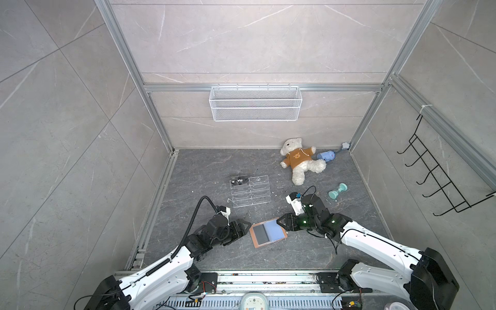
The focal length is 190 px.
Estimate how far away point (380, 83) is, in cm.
94.3
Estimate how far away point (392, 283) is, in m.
0.505
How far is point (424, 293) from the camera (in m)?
0.408
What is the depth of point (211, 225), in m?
0.613
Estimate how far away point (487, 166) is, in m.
0.523
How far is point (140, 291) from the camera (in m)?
0.445
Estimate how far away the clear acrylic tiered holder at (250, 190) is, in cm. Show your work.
Actual size ≈ 15.1 cm
Edges: (248, 175), (251, 204)
Size in the image = √((251 − 248)² + (204 − 175)²) = 29 px
Depth = focal length × actual size ÷ size in the image = 190 × 15.1 ÷ 29 = 98.9 cm
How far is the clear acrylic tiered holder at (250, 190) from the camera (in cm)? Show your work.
Actual size ≈ 20.5 cm
Edges: (230, 192), (269, 189)
Size in the image = √((269 − 230)² + (192 − 189)²) = 39 px
Depth = focal length × actual size ÷ size in the image = 190 × 20.5 ÷ 39 = 99.9 cm
